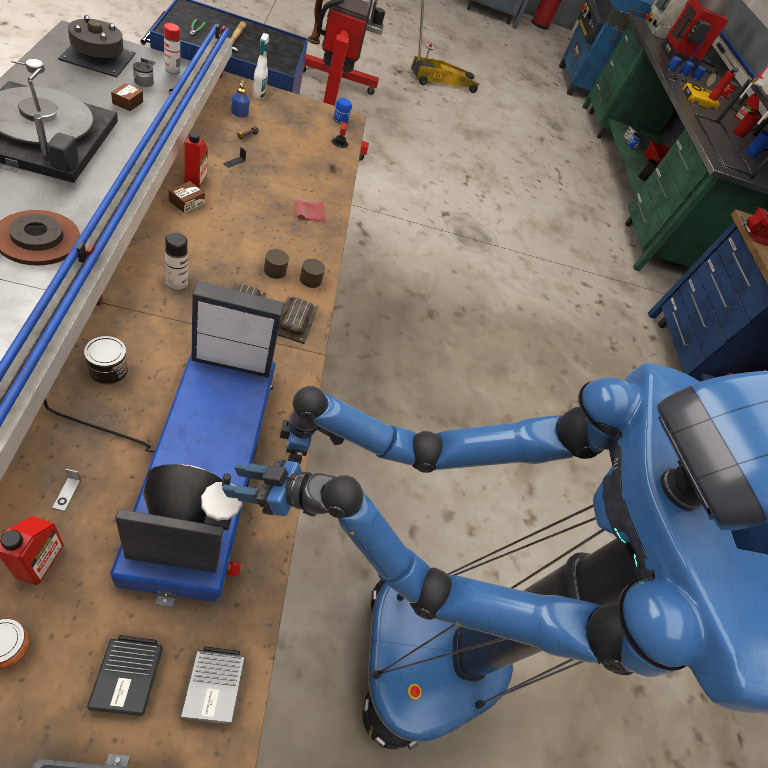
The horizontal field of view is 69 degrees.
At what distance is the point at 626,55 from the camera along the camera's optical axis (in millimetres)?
5271

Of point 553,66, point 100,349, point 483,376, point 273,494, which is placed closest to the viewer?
point 273,494

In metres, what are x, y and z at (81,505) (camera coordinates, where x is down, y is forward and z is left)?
(0.295, 1.360, 0.735)

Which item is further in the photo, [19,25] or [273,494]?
[19,25]

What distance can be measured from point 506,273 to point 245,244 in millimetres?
2310

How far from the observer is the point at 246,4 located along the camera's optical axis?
5.199 m

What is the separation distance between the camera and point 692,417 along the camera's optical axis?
871 mm

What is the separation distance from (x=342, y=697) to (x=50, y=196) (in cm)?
206.9

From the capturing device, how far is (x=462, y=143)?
4801 mm

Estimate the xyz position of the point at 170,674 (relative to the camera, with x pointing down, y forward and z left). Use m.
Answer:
(0.628, 1.209, 0.461)

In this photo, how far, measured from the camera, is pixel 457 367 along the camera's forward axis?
3.237 meters

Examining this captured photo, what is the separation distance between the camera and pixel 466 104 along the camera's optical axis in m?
5.260

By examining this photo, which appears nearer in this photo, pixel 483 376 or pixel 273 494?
pixel 273 494

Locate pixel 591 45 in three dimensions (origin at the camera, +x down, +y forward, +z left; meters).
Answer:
(-3.460, 5.717, -2.121)

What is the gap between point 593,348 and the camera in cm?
368.1

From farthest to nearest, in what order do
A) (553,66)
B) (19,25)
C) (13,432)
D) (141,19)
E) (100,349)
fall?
(553,66) → (141,19) → (19,25) → (100,349) → (13,432)

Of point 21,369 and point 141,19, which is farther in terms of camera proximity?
point 141,19

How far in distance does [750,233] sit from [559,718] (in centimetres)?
282.2

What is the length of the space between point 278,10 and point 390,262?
3405 mm

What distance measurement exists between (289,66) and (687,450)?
2.719m

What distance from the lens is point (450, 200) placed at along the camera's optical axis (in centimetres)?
423.4

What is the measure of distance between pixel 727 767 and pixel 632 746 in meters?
0.443

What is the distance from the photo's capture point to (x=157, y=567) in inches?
48.89
